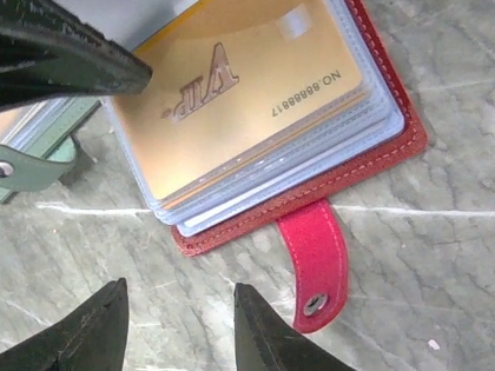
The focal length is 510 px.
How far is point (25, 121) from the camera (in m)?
0.232
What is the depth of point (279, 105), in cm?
16.8
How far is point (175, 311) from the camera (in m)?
0.230
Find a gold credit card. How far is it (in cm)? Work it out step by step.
Location: (249, 57)
Opposite edges: (124, 130), (331, 15)
Apparent span = √((331 − 124)² + (130 − 15)²) = 237 px
Physical span ≈ 8.4 cm
Distance = focal length × physical span ÷ apparent span = 510 × 8.4 ÷ 237 = 18.1 cm
